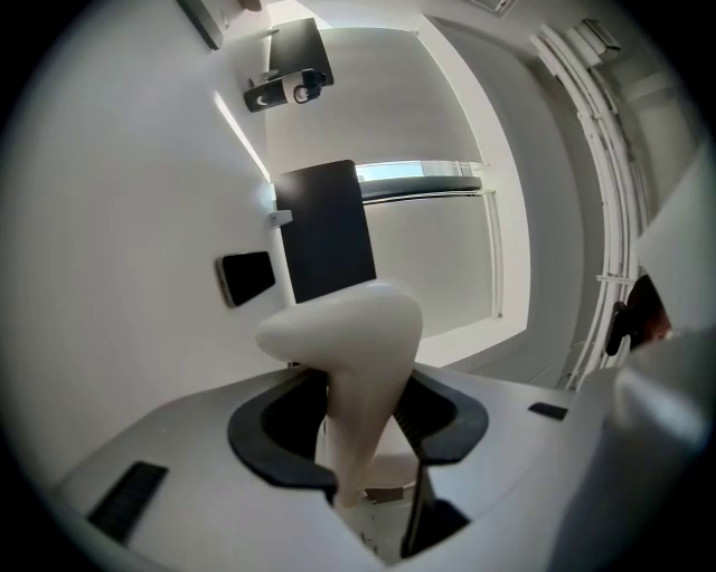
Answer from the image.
[request] How far does the camera sit from the point at <265, 174>?
1: 40.8 cm 2: 21.5 cm
[reply] 1
[request] How far does the camera sit from the point at <500, 223>?
1: 71.6 cm 2: 32.2 cm 3: 48.0 cm 4: 106.6 cm
[reply] 1
[request] How far does the camera sit from the point at <488, 353>?
1: 64.2 cm 2: 43.9 cm 3: 137.1 cm 4: 93.8 cm
[reply] 1
[request] How far does the camera sit from the point at <314, 341>?
1: 14.7 cm 2: 29.4 cm 3: 7.3 cm
[reply] 3
[request] How far does the camera sit from the point at <470, 331>?
1: 166.2 cm 2: 80.9 cm 3: 116.0 cm
[reply] 2
[request] How far does the camera sit from the point at <276, 310>?
1: 38.3 cm 2: 109.8 cm 3: 64.8 cm
[reply] 1
